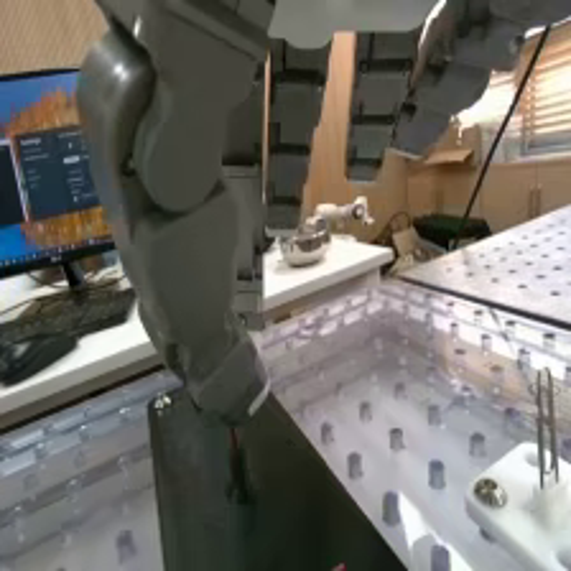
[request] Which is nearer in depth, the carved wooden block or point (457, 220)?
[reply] not visible
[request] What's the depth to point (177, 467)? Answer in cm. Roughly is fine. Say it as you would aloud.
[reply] sixteen centimetres
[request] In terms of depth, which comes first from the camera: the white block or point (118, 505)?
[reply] the white block
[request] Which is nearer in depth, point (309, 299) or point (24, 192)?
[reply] point (309, 299)
